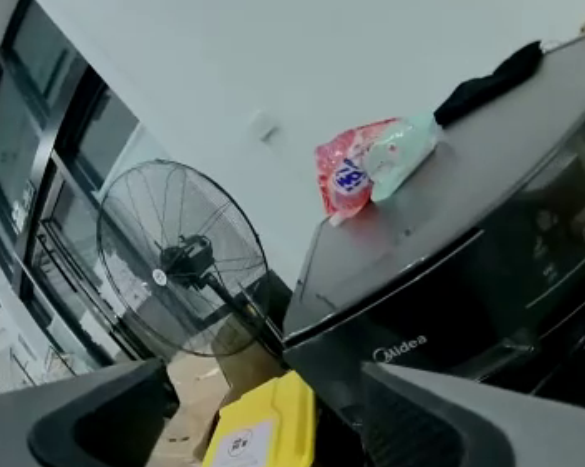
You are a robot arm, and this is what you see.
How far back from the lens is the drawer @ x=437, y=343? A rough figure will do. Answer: Roughly 19 cm from the viewpoint.
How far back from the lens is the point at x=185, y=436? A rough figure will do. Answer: Roughly 84 cm from the viewpoint.
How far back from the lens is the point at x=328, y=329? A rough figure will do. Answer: Roughly 22 cm from the viewpoint.
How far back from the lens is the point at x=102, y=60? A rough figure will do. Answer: Roughly 95 cm from the viewpoint.
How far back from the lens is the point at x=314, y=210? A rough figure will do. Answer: Roughly 101 cm from the viewpoint.
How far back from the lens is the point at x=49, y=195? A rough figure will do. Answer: Roughly 166 cm from the viewpoint.
